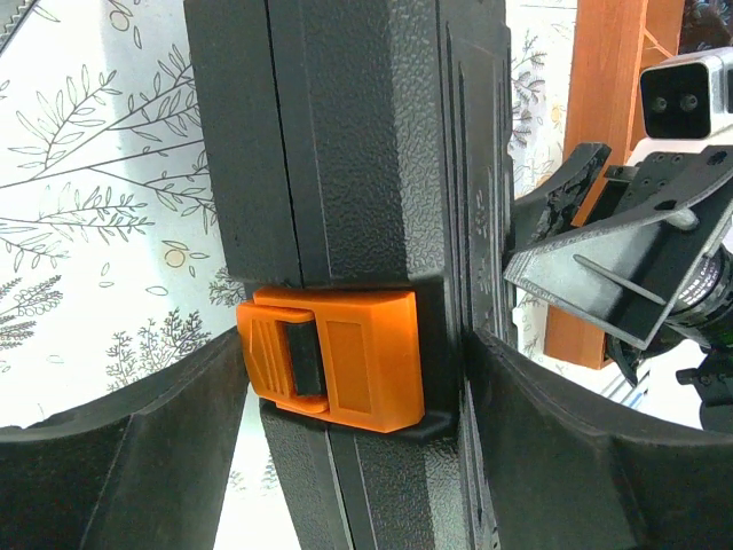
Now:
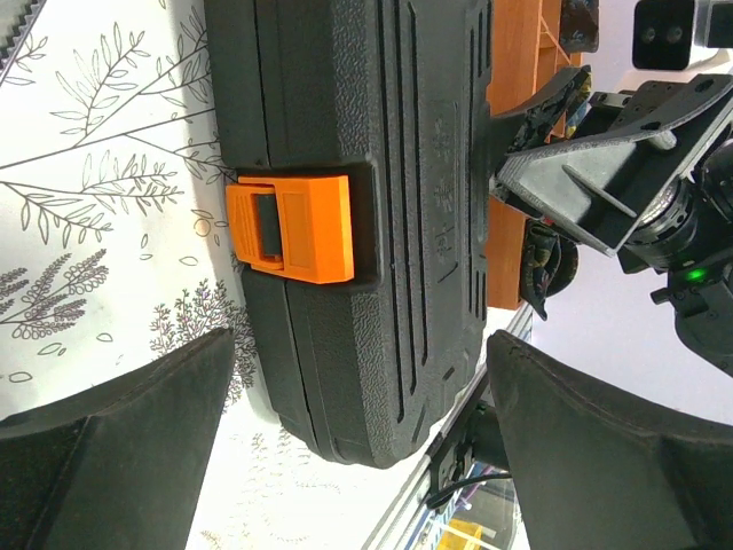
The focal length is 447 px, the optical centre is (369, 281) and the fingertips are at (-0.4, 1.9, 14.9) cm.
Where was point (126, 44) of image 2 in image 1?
[95, 83]
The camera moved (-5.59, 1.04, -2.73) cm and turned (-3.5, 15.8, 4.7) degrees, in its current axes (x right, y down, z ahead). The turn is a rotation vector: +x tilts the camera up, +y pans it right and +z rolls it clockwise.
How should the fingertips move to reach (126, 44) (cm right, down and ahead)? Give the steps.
Match in image 1: (95, 83)
Lens distortion: small
With the camera's turn undone = (95, 83) rotated by (3.5, -15.8, -4.7) degrees = (-154, 26)
Parallax in x = -154 - 126 = -280 px
Pixels from centre = -154 - 369 = -523 px
Depth = (focal length × move right - pixels from centre × move ahead) / parallax = (447 × (-5.59) - (-523) × (-2.73)) / (-280) = (-2498.73 - 1427.79) / (-280) = -3926.52 / (-280) = 14.0 cm
Right of the camera = (x - centre x) × depth / focal length = (126 - 369) × 14.0 / 447 = -7.6 cm
Down from the camera = (y - centre y) × depth / focal length = (44 - 281) × 14.0 / 447 = -7.4 cm
Offset = (right, down, depth) - fingertips = (-7.6, -7.4, 14.0) - (-0.4, 1.9, 14.9) = (-7.2, -9.3, -0.9) cm
Between the fingers? no
